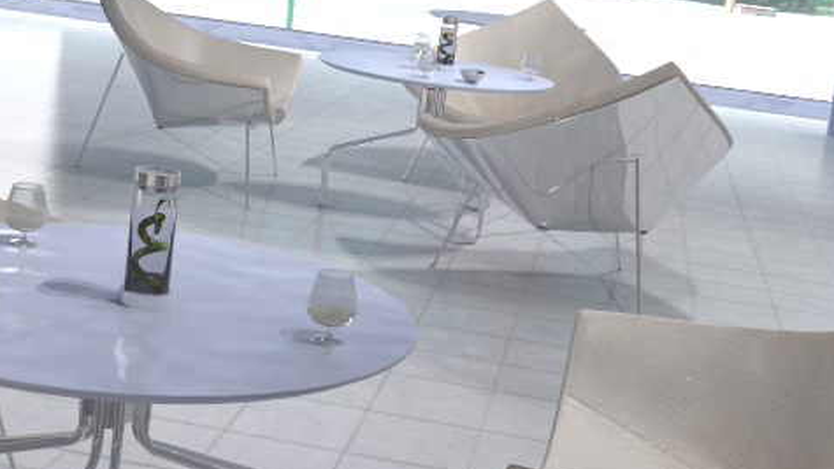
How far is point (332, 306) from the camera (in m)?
2.02
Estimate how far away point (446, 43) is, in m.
5.38
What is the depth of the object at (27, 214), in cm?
236.8
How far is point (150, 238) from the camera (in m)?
2.08
